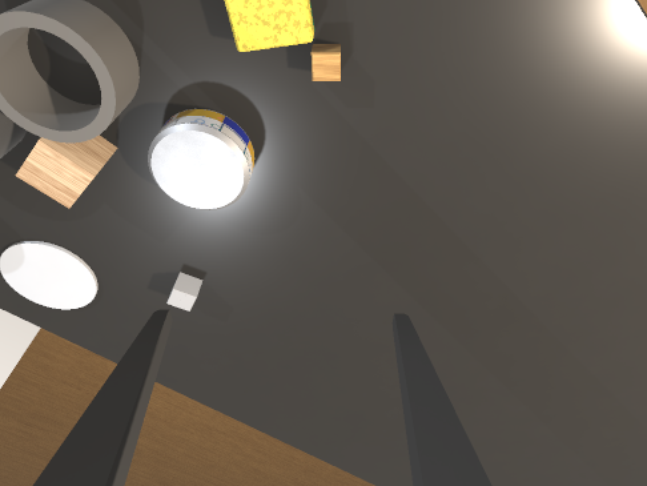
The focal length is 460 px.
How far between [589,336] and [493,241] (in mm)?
202

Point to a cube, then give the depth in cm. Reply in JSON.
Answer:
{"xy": [326, 63], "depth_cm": 33.1}

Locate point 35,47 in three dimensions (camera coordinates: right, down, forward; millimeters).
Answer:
(-226, -153, 354)

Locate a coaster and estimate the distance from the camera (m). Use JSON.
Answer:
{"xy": [48, 274], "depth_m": 0.516}

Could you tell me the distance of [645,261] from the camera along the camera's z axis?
0.472m

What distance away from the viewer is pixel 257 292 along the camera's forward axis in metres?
0.526

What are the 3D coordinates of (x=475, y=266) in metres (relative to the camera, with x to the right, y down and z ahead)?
(0.161, 0.025, 0.487)

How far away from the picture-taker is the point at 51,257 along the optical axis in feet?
1.636

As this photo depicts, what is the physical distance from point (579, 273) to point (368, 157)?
26.6cm

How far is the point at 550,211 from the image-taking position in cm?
43.6

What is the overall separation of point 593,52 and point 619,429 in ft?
1.912

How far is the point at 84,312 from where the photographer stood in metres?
0.562

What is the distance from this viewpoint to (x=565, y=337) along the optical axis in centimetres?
55.5

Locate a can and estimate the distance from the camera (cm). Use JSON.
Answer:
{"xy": [201, 159], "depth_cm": 37.4}

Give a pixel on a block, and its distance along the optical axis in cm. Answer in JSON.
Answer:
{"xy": [65, 167], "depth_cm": 37.0}

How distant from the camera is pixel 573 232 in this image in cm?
45.1

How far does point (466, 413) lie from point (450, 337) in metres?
0.176

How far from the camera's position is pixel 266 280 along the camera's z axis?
513mm
